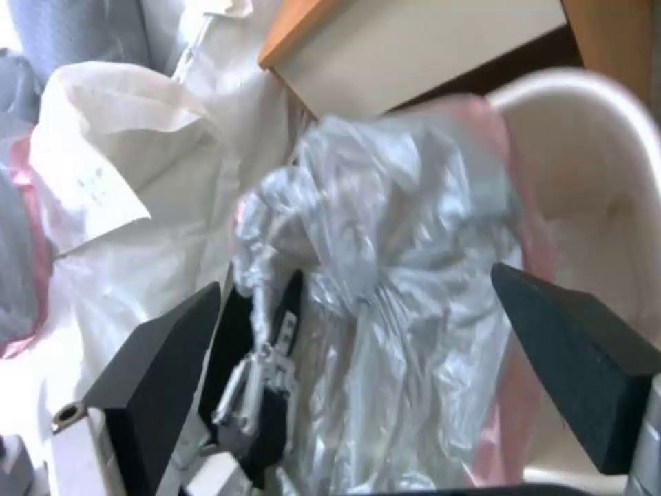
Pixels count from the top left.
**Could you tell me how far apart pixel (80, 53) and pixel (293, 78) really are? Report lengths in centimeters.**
34.5 centimeters.

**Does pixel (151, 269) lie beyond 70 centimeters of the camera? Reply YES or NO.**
NO.

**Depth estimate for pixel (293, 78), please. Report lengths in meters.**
0.524 meters.

